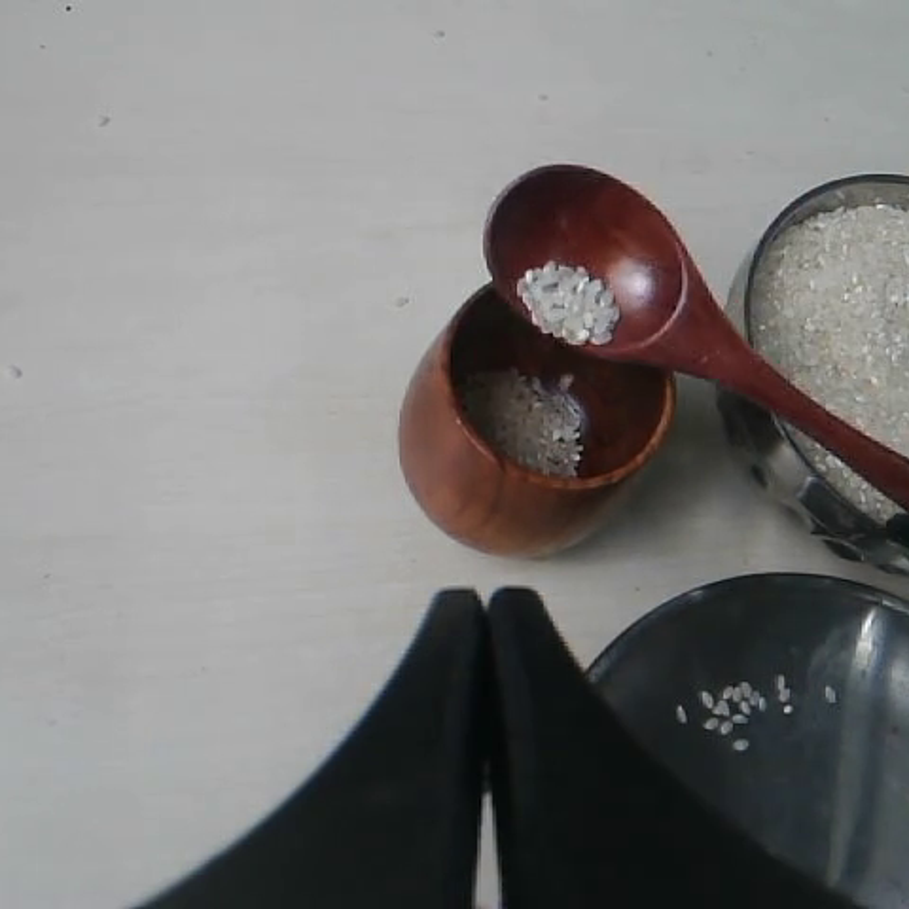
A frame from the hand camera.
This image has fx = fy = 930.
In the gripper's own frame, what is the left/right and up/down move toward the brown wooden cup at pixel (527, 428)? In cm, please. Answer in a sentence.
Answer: The sideways and vertical offset from the gripper's axis to the brown wooden cup at pixel (527, 428) is 1.5 cm to the right and 3.9 cm down.
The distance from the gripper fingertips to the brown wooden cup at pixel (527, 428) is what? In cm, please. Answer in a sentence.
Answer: The separation between the fingertips and the brown wooden cup at pixel (527, 428) measures 18.4 cm.
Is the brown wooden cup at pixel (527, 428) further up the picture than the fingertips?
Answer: Yes.
